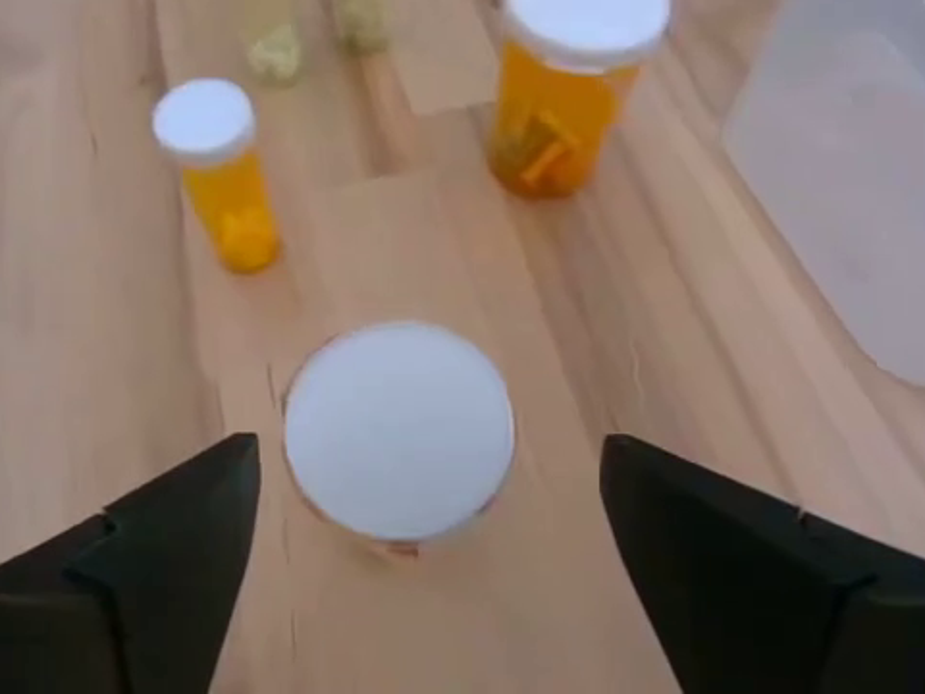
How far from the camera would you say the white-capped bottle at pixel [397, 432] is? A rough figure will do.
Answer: 12 centimetres
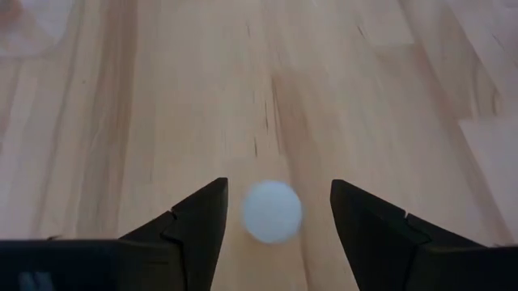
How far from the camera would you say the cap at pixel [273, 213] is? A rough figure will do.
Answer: 11 centimetres
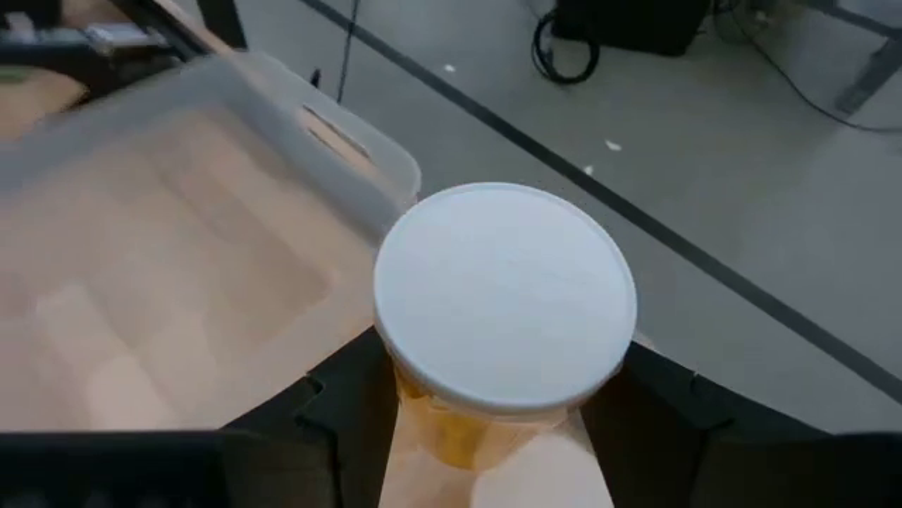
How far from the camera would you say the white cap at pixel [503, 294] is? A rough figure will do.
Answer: 8 centimetres
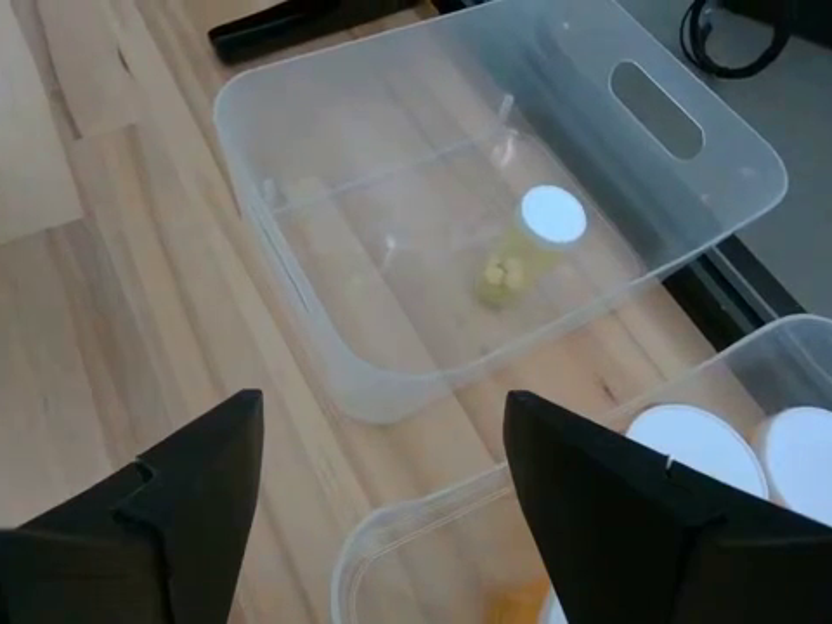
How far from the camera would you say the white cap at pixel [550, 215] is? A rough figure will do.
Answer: 22 centimetres
